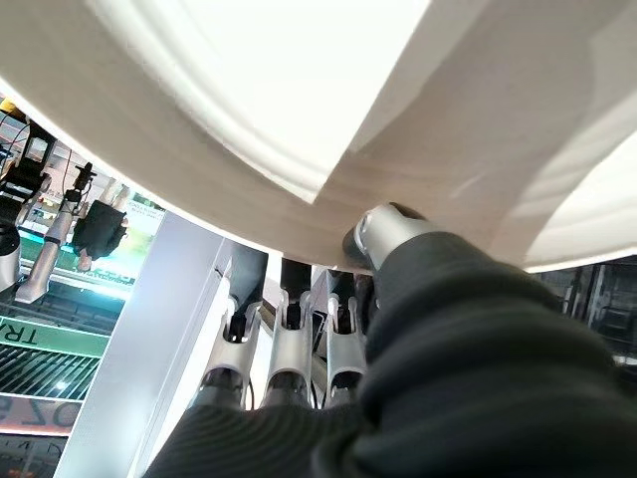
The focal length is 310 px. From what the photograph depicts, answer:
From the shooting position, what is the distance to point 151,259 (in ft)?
5.783

